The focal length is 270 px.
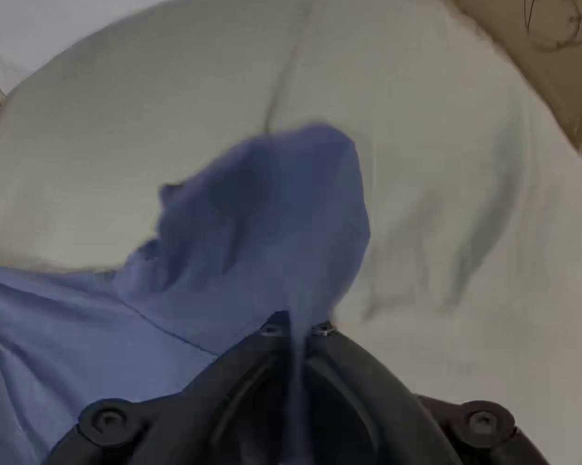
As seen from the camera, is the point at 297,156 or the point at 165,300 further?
the point at 297,156

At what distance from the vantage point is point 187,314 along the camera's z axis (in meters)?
0.167

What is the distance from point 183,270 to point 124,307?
0.203ft

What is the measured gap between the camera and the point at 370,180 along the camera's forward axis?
0.189 m

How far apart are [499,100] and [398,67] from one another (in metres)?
0.125

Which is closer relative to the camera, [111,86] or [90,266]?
[90,266]

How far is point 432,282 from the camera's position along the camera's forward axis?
160 millimetres

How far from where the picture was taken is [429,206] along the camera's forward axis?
17.8cm

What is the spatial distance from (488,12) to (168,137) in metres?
0.530

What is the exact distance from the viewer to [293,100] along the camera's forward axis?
0.747 feet

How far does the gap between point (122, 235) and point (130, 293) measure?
2.01 inches

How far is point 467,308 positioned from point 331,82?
23.2cm

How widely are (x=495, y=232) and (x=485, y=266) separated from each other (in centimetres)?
3.0

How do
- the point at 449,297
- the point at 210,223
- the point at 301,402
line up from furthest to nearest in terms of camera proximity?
the point at 210,223
the point at 449,297
the point at 301,402

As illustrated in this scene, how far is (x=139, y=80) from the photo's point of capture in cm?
28.0

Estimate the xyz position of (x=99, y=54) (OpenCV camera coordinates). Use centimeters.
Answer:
(-39.3, -34.2, 35.7)

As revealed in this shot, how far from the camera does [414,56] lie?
24.2 cm

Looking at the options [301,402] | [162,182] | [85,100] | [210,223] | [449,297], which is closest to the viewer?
[301,402]

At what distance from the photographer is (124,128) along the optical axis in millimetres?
245

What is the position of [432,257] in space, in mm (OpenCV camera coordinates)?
(96, 19, 165)

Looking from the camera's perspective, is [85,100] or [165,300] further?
[85,100]

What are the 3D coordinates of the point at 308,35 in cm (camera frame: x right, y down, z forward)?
(2.1, -24.9, 27.2)

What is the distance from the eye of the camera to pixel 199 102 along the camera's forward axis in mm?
242
